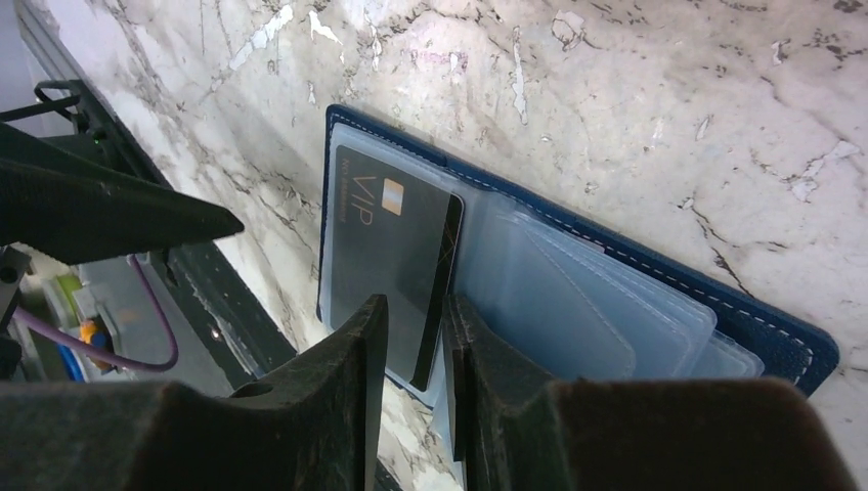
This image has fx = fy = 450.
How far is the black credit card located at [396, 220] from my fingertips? That's about 29 millimeters.
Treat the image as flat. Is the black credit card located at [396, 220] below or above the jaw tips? In the image, the black credit card located at [396, 220] is above the jaw tips.
